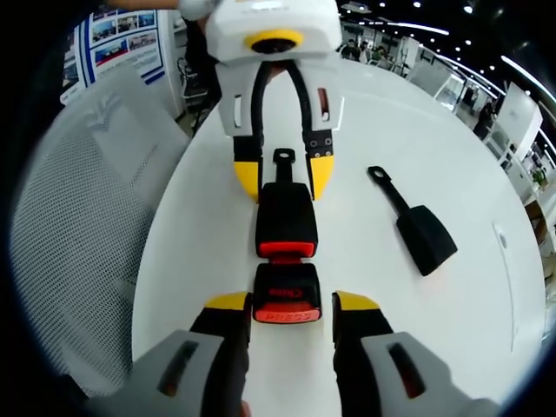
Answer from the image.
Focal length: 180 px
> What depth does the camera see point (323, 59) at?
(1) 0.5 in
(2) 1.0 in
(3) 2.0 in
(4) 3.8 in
(4)
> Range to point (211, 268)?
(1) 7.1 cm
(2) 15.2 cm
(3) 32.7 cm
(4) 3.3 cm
(2)
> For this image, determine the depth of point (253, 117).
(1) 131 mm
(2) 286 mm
(1)
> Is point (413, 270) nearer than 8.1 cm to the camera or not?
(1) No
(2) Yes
(1)
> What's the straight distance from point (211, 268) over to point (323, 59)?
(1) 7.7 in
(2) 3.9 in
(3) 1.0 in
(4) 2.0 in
(1)
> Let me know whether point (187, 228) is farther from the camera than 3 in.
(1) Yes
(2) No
(1)
